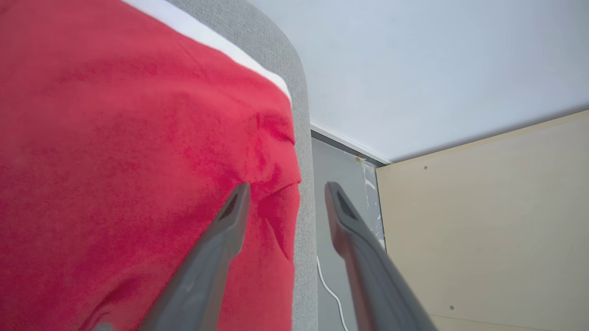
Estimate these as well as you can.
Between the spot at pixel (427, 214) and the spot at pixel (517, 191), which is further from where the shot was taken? the spot at pixel (427, 214)
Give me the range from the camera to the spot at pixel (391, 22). around 388 mm
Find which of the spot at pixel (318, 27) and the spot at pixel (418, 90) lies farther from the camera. the spot at pixel (418, 90)
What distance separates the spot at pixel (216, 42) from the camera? around 193 mm
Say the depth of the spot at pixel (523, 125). around 663 mm
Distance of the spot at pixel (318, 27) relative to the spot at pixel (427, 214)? around 726 mm
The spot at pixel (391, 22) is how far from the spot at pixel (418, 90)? around 213 mm
